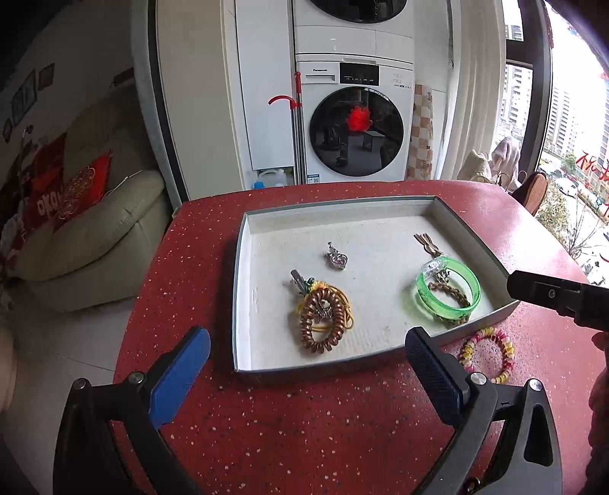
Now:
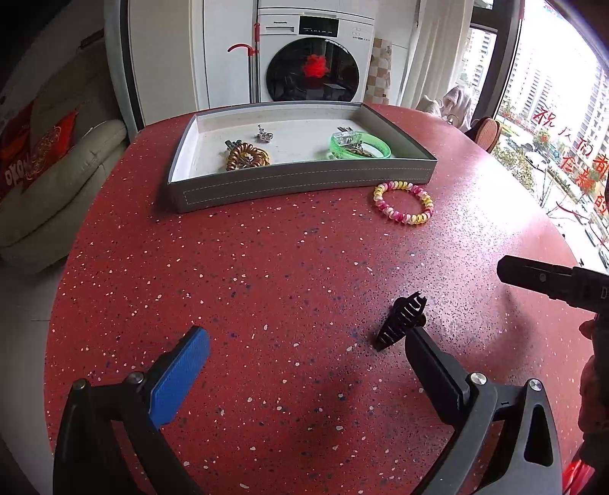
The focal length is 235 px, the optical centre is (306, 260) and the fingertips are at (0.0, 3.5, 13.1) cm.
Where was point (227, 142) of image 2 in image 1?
[294, 273]
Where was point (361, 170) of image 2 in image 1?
[455, 334]
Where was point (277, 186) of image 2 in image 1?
[364, 362]
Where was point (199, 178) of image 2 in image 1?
[276, 369]
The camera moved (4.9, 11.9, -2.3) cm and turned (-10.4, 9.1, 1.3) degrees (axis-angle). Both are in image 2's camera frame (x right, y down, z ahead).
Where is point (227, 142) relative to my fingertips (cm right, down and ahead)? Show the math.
Same point in image 1: (294, 273)
Lens distortion: too large to triangulate
Depth ≈ 25.6 cm
Right of the camera ≈ -9.9 cm
Down from the camera ≈ -14.8 cm
From the fingertips = (right, down, depth) - fingertips = (-9.9, -14.8, 25.6) - (0.0, 3.5, 13.1) = (-9.9, -18.3, 12.5) cm
Is that point where the fingertips would close? no
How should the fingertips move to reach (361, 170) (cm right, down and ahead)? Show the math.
Same point in image 1: (455, 334)
Lens distortion: too large to triangulate
Depth ≈ 21.9 cm
Right of the camera ≈ 5.5 cm
Down from the camera ≈ -9.0 cm
From the fingertips = (right, down, depth) - fingertips = (5.5, -9.0, 21.9) - (0.0, 3.5, 13.1) = (5.5, -12.5, 8.8) cm
Is that point where the fingertips would close? no
